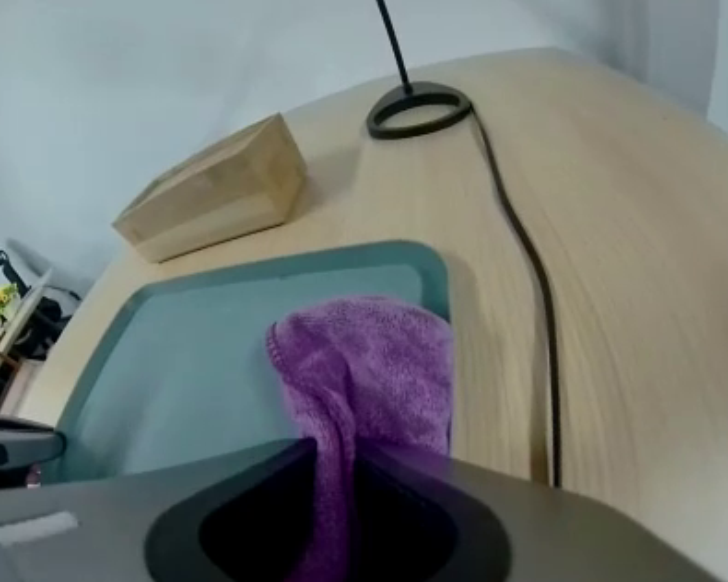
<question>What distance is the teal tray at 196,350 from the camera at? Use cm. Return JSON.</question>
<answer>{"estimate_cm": 18.8}</answer>
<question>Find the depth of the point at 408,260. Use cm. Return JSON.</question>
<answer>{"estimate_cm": 17.6}</answer>
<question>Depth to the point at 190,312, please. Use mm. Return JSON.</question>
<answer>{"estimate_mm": 223}</answer>
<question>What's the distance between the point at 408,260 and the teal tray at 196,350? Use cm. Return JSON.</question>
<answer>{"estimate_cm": 17.0}</answer>
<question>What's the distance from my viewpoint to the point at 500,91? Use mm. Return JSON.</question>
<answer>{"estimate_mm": 344}</answer>
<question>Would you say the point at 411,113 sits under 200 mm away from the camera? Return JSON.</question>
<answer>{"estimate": false}</answer>
